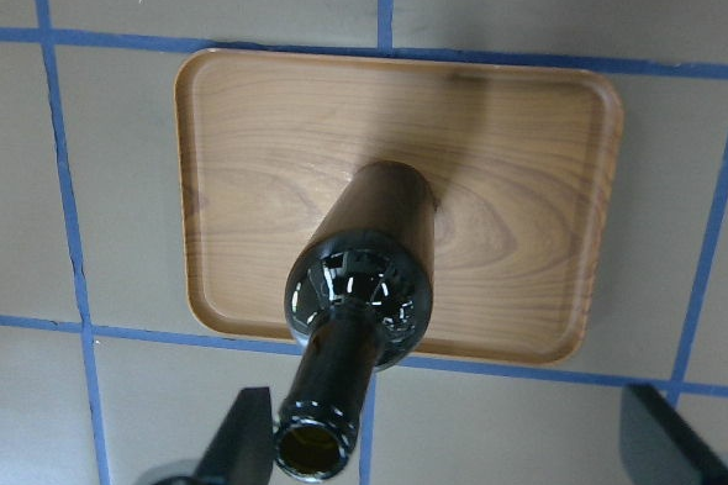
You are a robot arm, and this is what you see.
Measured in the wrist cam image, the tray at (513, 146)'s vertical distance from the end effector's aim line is 2.5 inches up.
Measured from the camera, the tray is 15.9 inches away.
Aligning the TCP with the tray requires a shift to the right.
